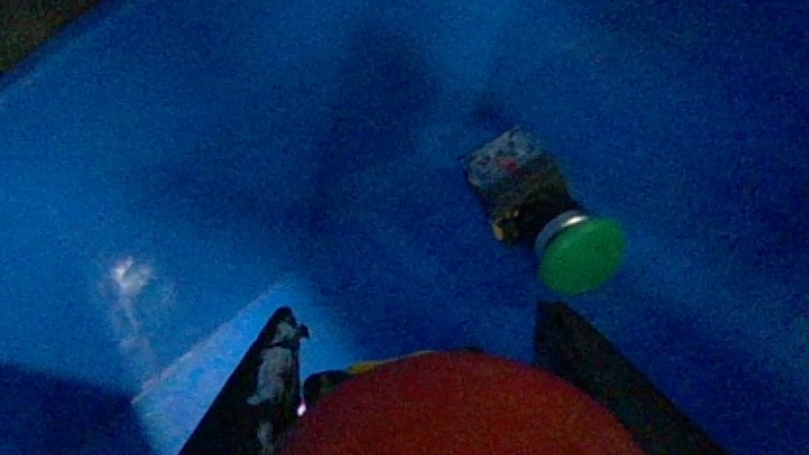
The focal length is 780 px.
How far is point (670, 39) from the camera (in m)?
0.404
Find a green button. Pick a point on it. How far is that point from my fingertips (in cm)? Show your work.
Where the fingertips would meet: pixel (421, 332), depth: about 10.0 cm
Green button: pixel (581, 256), depth: about 31.7 cm
Ahead = object depth - fingertip depth = 31.7 - 10.0 = 21.7 cm
Right of the fingertips: about 8.4 cm
Down from the fingertips: about 1.8 cm
Distance = sqrt(ahead^2 + right^2 + down^2) = sqrt(21.7^2 + 8.4^2 + 1.8^2) = 23.3 cm
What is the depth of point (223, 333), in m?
0.381
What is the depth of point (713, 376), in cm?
29.3
